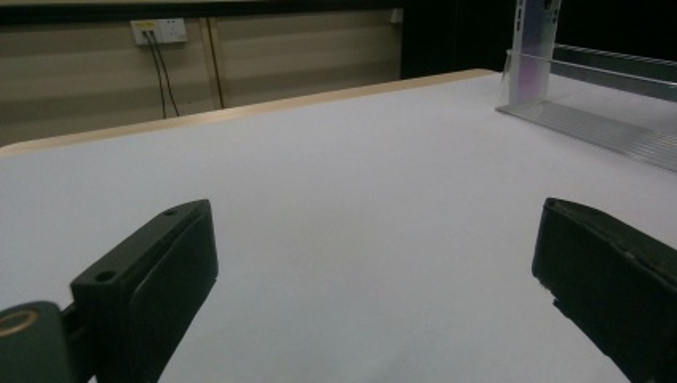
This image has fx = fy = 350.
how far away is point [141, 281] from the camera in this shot approximately 6.2 centimeters
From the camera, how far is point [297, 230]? approximately 24.2 centimeters
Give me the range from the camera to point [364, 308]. approximately 18.7 centimeters
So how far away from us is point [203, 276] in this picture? approximately 8.4 centimeters
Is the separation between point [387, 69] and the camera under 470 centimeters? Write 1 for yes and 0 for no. 1
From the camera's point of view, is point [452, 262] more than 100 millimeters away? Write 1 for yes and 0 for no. 1
